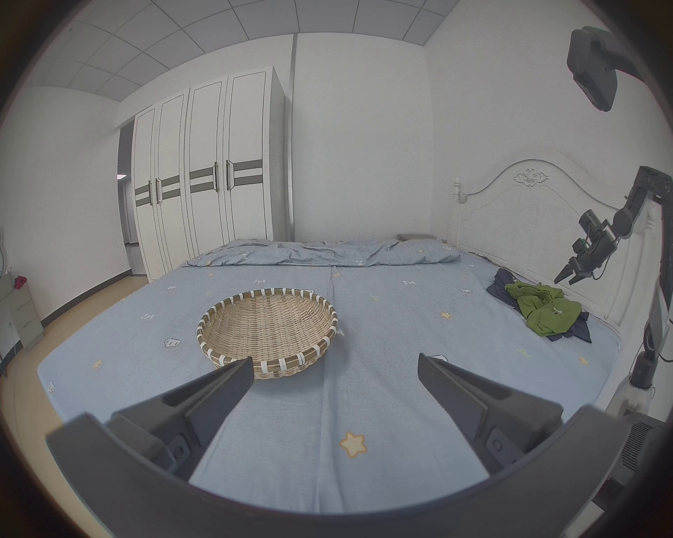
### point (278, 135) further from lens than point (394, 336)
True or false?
True

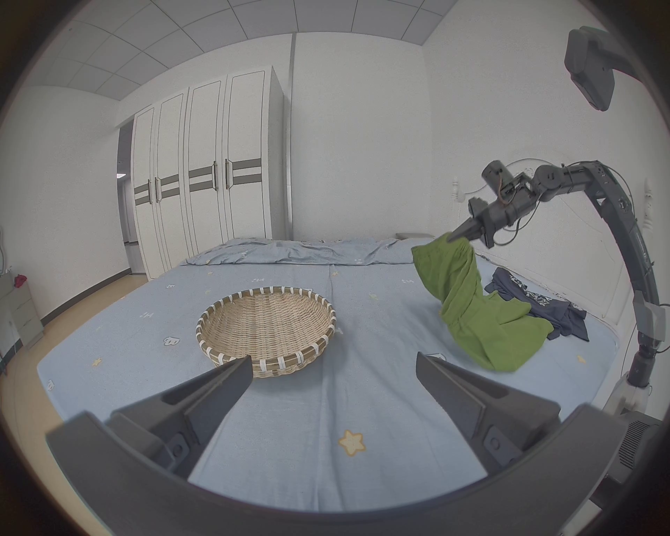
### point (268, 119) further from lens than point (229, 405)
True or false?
True

